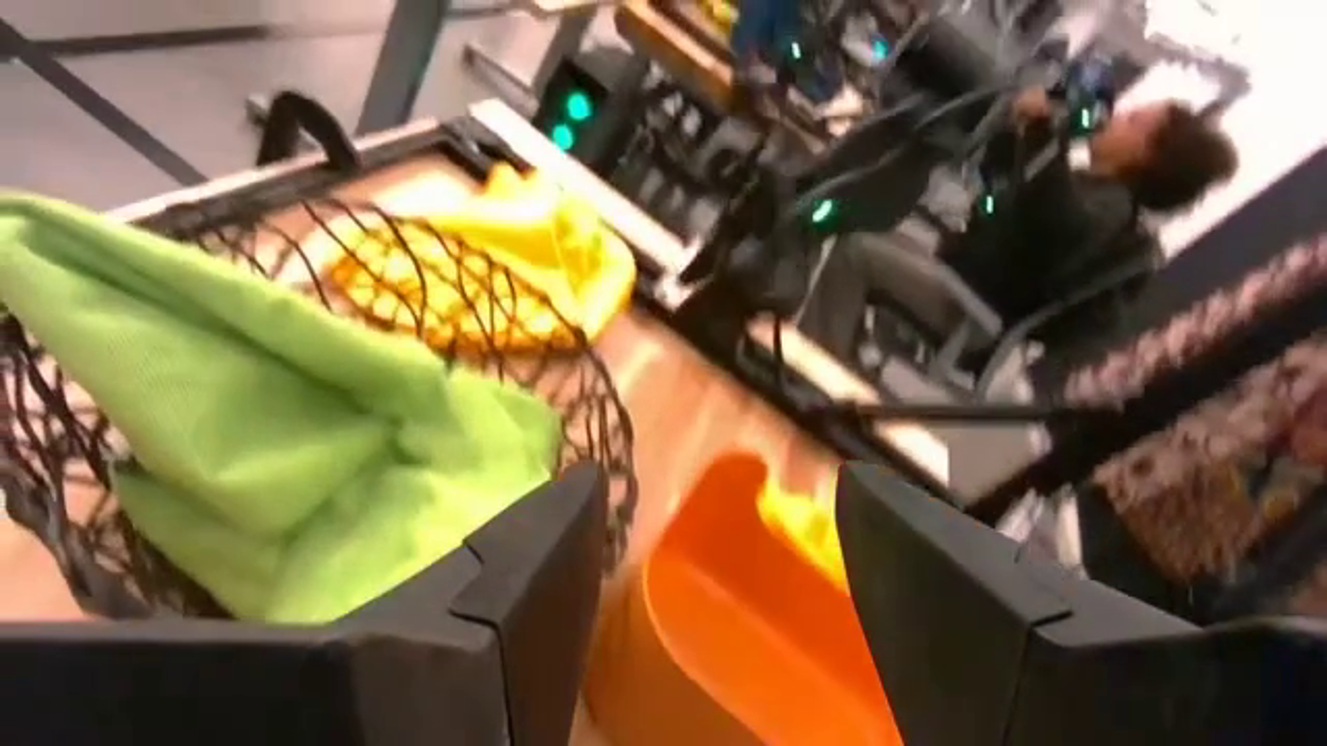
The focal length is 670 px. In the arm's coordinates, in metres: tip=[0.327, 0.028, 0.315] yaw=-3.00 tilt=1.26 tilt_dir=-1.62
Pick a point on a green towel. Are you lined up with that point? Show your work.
Green towel: at (334, 452)
Spot straight below the gripper: below the picture
Offset right in the picture ≈ -0.076 m
Offset up in the picture ≈ 0.164 m
Picture right, in the arm's axes = (cos(yaw), sin(yaw)) = (cos(-3.00), sin(-3.00)) = (-0.990, -0.141)
Picture up, in the arm's axes = (-sin(yaw), cos(yaw)) = (0.141, -0.990)
Move = offset right × picture right + offset up × picture up = -0.076 × (-0.990, -0.141) + 0.164 × (0.141, -0.990) = (0.098, -0.152) m
Target = tip + move = (0.327, 0.028) + (0.098, -0.152) = (0.425, -0.124) m
Length of the move = √(0.098² + (-0.152)²) = 0.181 m
Lined up (within 0.02 m)? 0.181 ≥ 0.02, so no
